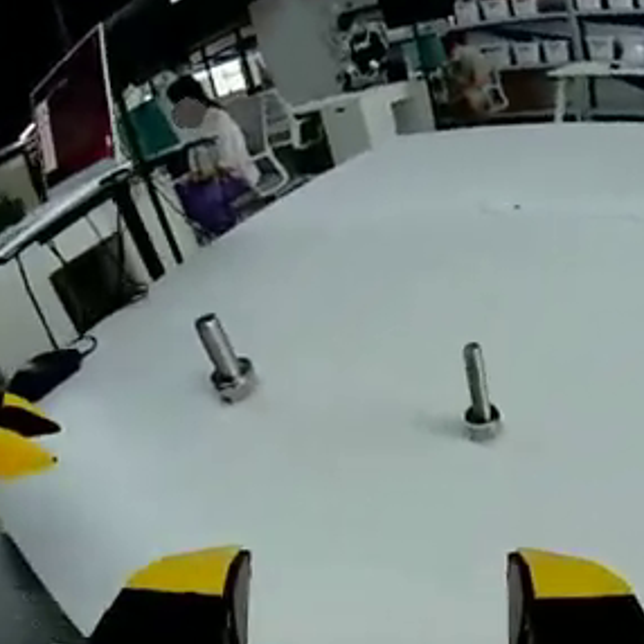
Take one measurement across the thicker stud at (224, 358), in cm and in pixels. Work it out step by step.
Physical size ~ 6.9 cm
Edges: (203, 315), (243, 396)
Size in pixels = sqrt((243 - 203)**2 + (396 - 315)**2) = 90 px
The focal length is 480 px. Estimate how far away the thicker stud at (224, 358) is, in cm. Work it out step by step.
Distance = focal length * physical size / size in pixels = 480 * 6.9 / 90 = 36.8 cm
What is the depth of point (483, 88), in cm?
425.1
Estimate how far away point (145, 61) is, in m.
4.154
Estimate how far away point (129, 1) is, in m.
3.514
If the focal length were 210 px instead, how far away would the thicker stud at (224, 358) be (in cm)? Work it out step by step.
Distance = focal length * physical size / size in pixels = 210 * 6.9 / 90 = 16.1 cm
